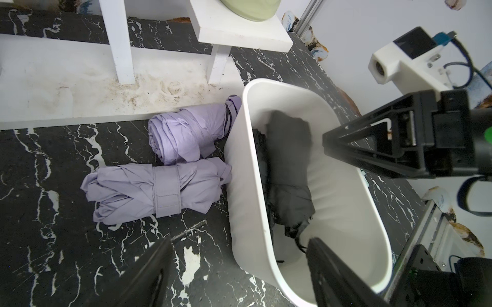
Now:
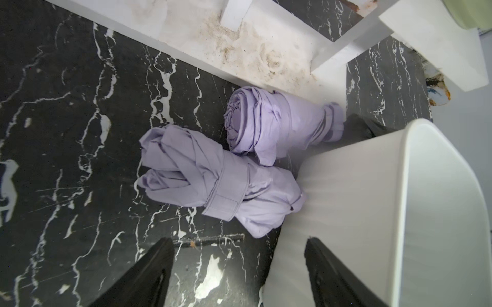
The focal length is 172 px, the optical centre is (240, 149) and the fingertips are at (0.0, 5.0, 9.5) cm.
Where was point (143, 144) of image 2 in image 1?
[84, 189]
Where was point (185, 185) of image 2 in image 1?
[129, 200]
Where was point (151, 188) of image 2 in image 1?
[104, 216]
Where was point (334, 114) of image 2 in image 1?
[234, 103]
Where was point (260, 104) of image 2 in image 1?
[166, 123]
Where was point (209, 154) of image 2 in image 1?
[139, 171]
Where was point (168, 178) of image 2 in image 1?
[114, 202]
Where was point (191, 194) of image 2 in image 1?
[137, 205]
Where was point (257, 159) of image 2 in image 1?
[184, 160]
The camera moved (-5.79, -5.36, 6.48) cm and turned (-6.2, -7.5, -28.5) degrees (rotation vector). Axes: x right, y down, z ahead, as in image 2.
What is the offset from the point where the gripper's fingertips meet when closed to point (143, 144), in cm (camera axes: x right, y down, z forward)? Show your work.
In image 1: (84, 189)
Lens distortion: small, but non-square pixels can throw off triangulation
Depth by eye ≈ 13.0 cm
Right of the camera = (x - centre x) · depth / focal length = (143 - 240) · 13.0 / 172 = -7.3 cm
Down from the camera = (y - centre y) · depth / focal length = (144 - 149) · 13.0 / 172 = -0.4 cm
From the fingertips = (right, down, depth) - fingertips = (-7.3, -0.4, 13.0) - (0.0, 5.0, 9.5) = (-7.3, -5.4, 3.5) cm
Would the fingertips close on that exact spot? no
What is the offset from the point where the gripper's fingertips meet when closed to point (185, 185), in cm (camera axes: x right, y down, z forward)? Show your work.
In image 1: (129, 200)
Lens distortion: small
Corrected for the turn = (129, 200) rotated by (6.2, 7.5, 28.5) degrees = (153, 130)
Shift in y = 130 - 185 = -55 px
Pixels from centre = 130 - 149 = -19 px
Depth = (focal length · move down - pixels from centre · move ahead) / shift = (172 · (-5.36) - (-19) · 6.48) / (-55) = (-921.92 - (-123.12)) / (-55) = -798.8 / (-55) = 14.5 cm
Right of the camera ≈ -4.6 cm
Down from the camera ≈ 2.8 cm
From the fingertips = (right, down, depth) - fingertips = (-4.6, 2.8, 14.5) - (0.0, 5.0, 9.5) = (-4.6, -2.2, 5.0) cm
Would the fingertips close on that exact spot? no
